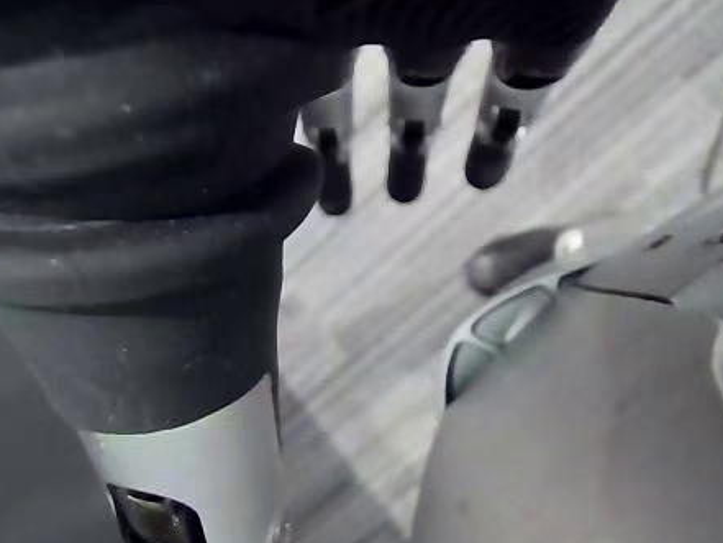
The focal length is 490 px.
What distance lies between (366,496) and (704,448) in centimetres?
60.4

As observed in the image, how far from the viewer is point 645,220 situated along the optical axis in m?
0.525

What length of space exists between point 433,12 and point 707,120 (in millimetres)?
551

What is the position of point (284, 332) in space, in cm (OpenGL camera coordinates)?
(-10.2, -8.0, -65.8)

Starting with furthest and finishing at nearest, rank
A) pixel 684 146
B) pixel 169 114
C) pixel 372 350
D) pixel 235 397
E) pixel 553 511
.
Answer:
pixel 372 350, pixel 684 146, pixel 553 511, pixel 235 397, pixel 169 114

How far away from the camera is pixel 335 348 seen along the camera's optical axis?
2.095ft

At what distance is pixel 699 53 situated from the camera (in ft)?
1.639

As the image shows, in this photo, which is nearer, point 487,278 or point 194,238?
point 194,238

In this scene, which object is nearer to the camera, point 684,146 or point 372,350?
point 684,146

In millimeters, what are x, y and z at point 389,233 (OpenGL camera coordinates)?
(35, 47, -609)

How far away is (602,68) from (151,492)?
0.596 metres

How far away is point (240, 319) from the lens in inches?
2.47

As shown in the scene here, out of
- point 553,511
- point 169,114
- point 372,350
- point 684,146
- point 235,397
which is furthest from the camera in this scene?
point 372,350

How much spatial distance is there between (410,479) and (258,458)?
0.596 m

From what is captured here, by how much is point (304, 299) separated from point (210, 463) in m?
0.582

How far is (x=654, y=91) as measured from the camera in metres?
0.513

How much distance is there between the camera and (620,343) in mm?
145

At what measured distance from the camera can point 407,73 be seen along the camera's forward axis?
118mm

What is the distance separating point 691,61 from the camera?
50.2cm

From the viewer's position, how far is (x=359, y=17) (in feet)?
0.249

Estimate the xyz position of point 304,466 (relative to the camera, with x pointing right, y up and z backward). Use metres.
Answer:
(-0.076, -0.259, -0.662)

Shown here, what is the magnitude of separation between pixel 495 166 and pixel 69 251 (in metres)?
0.169

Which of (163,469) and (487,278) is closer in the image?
(163,469)
